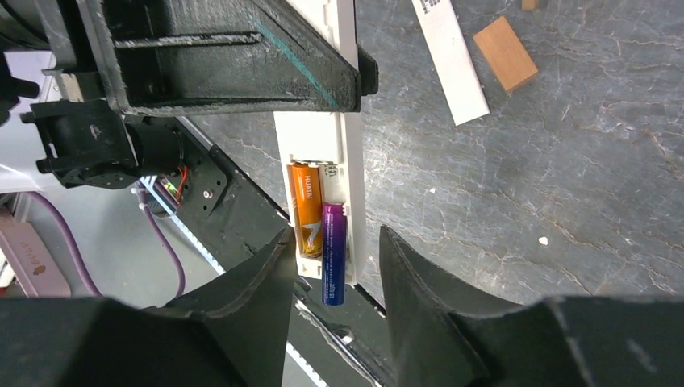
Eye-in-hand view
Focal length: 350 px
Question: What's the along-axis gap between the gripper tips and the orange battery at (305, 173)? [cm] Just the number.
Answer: 1.3

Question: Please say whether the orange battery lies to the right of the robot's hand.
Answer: No.

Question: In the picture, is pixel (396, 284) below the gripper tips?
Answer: Yes.

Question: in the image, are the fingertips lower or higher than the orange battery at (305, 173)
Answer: Lower.

